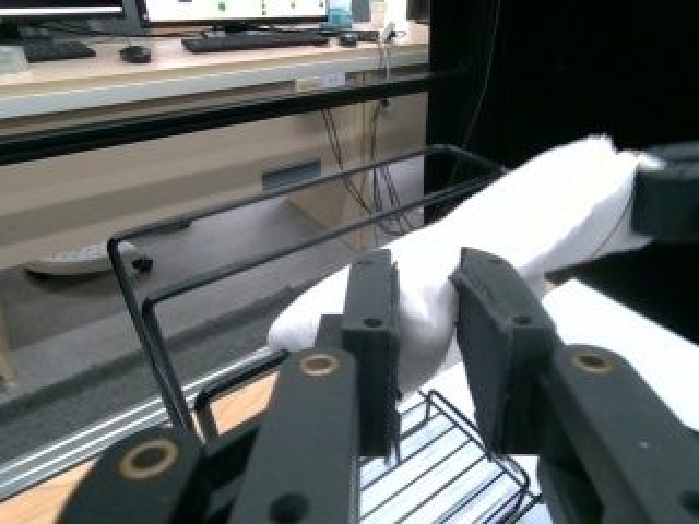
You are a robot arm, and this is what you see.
i need the depth for pixel (378,153)
168 centimeters.
i need the depth for pixel (420,101)
168 centimeters.
i need the depth for pixel (597,225)
14 centimeters.
i need the depth for pixel (33,376)
133 centimeters.
